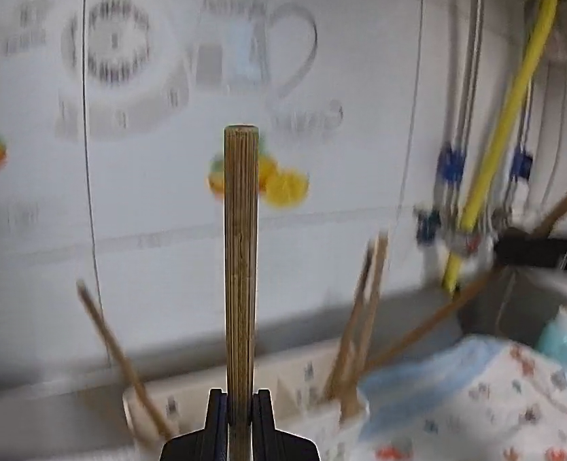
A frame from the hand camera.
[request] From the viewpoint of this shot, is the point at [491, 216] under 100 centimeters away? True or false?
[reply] true
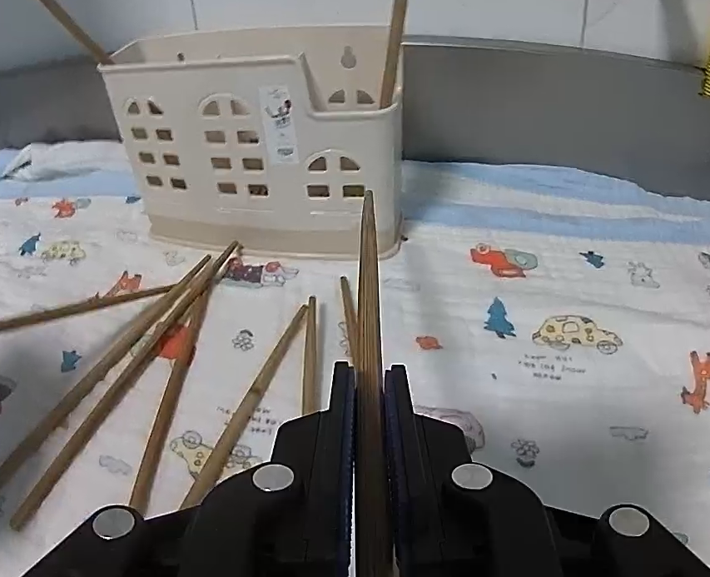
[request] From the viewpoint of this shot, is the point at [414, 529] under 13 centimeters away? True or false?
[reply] true
